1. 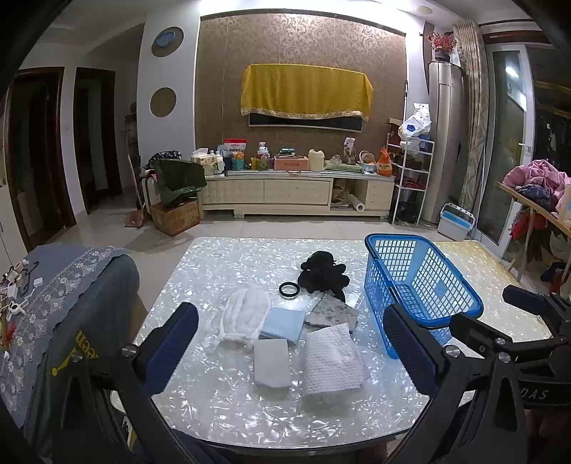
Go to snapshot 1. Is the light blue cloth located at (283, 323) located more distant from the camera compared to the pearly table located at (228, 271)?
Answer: No.
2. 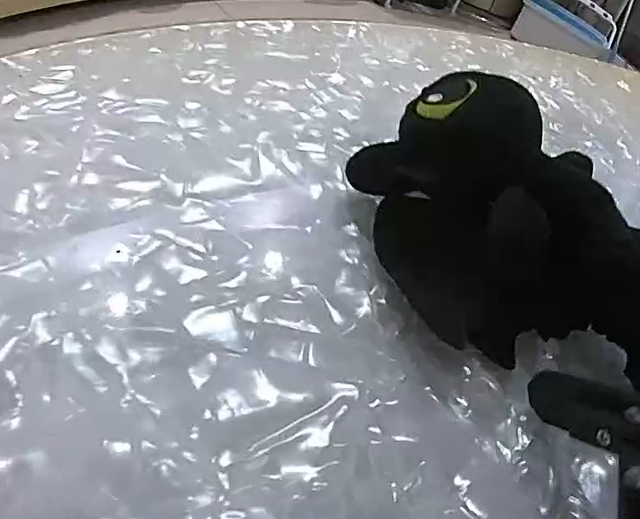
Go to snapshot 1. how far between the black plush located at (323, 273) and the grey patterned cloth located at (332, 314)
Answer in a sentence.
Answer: Measured point to point, the black plush located at (323, 273) and the grey patterned cloth located at (332, 314) are 0.103 metres apart.
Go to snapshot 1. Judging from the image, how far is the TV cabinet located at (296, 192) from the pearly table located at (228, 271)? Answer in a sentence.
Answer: The pearly table located at (228, 271) lies at a distance from the TV cabinet located at (296, 192) of about 1.311 metres.
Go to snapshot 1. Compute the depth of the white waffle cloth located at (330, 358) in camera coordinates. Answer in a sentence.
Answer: The white waffle cloth located at (330, 358) is at a depth of 0.304 metres.
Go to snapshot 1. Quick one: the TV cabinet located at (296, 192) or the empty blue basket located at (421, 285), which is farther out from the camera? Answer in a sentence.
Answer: As for the empty blue basket located at (421, 285) and the TV cabinet located at (296, 192), the farther away is the TV cabinet.
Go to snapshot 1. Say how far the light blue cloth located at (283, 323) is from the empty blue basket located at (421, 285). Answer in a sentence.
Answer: As the crow flies, the light blue cloth located at (283, 323) to the empty blue basket located at (421, 285) is 0.336 metres.
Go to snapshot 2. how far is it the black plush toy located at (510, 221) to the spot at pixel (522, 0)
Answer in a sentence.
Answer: The estimated distance from the spot at pixel (522, 0) to the black plush toy located at (510, 221) is 2.008 metres.
